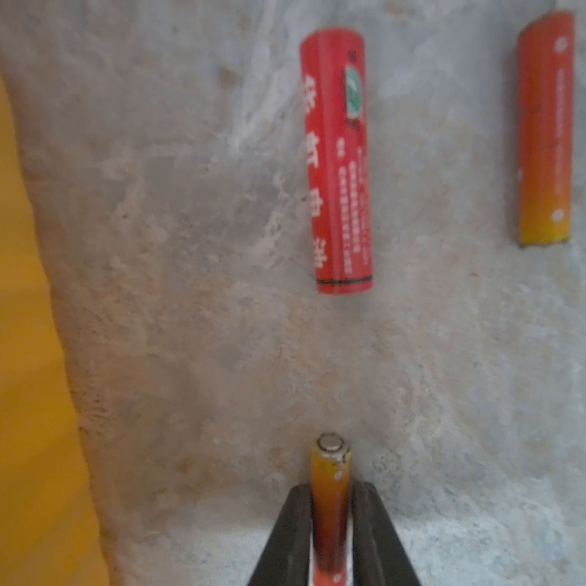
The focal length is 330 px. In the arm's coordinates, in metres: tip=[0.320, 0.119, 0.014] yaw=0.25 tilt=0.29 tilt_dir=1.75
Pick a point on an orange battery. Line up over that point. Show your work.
Orange battery: pixel (546, 39)
Where the gripper would land: (333, 498)
Gap right in the image ≈ 0.044 m
Gap up in the image ≈ 0.106 m
Image right, in the arm's axes = (cos(yaw), sin(yaw)) = (cos(0.25), sin(0.25)) = (0.969, 0.247)
Image up, in the arm's axes = (-sin(yaw), cos(yaw)) = (-0.247, 0.969)
Move = gap right · image right + gap up · image up = 0.044 · (0.969, 0.247) + 0.106 · (-0.247, 0.969) = (0.016, 0.114) m
Target = tip + move = (0.320, 0.119) + (0.016, 0.114) = (0.336, 0.233) m
Length of the move = √(0.016² + 0.114²) = 0.115 m
Already lined up (within 0.02 m)? 0.115 ≥ 0.02, so no
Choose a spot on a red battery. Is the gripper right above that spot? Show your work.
Red battery: pixel (334, 47)
Where the gripper would land: (333, 498)
Gap right in the image ≈ 0.000 m
Gap up in the image ≈ 0.103 m
Image right, in the arm's axes = (cos(yaw), sin(yaw)) = (cos(0.25), sin(0.25)) = (0.969, 0.247)
Image up, in the arm's axes = (-sin(yaw), cos(yaw)) = (-0.247, 0.969)
Move = gap right · image right + gap up · image up = 0.000 · (0.969, 0.247) + 0.103 · (-0.247, 0.969) = (-0.025, 0.100) m
Target = tip + move = (0.320, 0.119) + (-0.025, 0.100) = (0.295, 0.219) m
Length of the move = √((-0.025)² + 0.100²) = 0.103 m
Lined up (within 0.02 m)? 0.103 ≥ 0.02, so no
